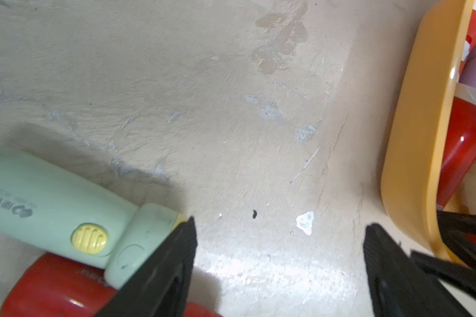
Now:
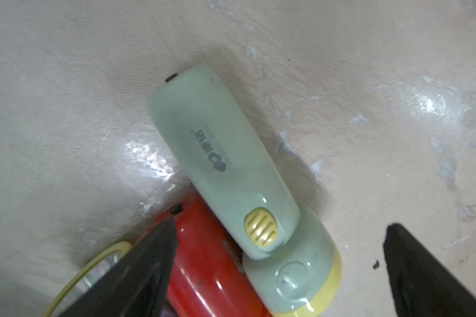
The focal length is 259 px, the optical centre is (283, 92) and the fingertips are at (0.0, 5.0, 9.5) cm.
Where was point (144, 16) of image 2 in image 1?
out of view
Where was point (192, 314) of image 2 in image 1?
out of view
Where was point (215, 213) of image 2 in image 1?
[52, 252]
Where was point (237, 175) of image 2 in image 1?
[46, 211]
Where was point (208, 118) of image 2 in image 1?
[0, 183]
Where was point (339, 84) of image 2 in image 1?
[144, 99]
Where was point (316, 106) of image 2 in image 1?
[133, 125]
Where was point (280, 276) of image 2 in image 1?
[118, 264]
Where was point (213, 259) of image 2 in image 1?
[71, 291]
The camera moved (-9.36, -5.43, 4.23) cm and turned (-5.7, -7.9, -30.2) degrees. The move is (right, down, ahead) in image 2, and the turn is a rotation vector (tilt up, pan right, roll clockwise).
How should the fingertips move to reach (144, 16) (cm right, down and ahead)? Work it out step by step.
Match in image 1: out of view, so can't triangulate
Estimated depth ≈ 13.4 cm
Right of the camera ≈ -7.2 cm
Down from the camera ≈ -3.7 cm
From the fingertips = (right, down, depth) − fingertips = (-7.2, -3.7, 13.4) − (0.0, 5.0, 9.5) = (-7.2, -8.7, 3.9) cm
Between the fingers? no
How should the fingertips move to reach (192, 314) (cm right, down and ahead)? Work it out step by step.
Match in image 1: out of view, so can't triangulate
Estimated depth ≈ 11.6 cm
Right of the camera ≈ -4.1 cm
Down from the camera ≈ 9.4 cm
From the fingertips = (right, down, depth) − fingertips = (-4.1, 9.4, 11.6) − (0.0, 5.0, 9.5) = (-4.1, 4.4, 2.1) cm
Between the fingers? no
